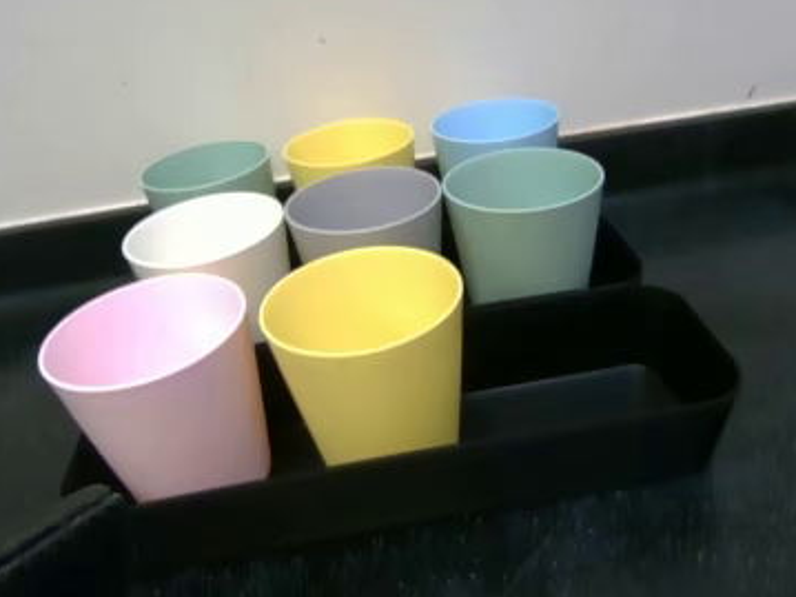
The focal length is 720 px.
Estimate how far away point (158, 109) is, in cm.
45.0
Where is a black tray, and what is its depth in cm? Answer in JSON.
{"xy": [599, 369], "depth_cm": 35.0}
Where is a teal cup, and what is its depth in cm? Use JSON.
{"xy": [522, 191], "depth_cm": 37.3}
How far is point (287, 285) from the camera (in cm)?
27.3
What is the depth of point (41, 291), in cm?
48.3
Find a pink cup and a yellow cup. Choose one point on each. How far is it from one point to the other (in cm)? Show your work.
Pink cup: at (196, 447), depth ~ 25.5 cm
Yellow cup: at (364, 311), depth ~ 29.3 cm
Difference in the image plane ~ 7.4 cm
Depth difference = 29.3 - 25.5 = 3.8 cm
Distance = sqrt(difference in the image plane**2 + depth difference**2) = sqrt(7.4**2 + 3.8**2) = 8.3 cm
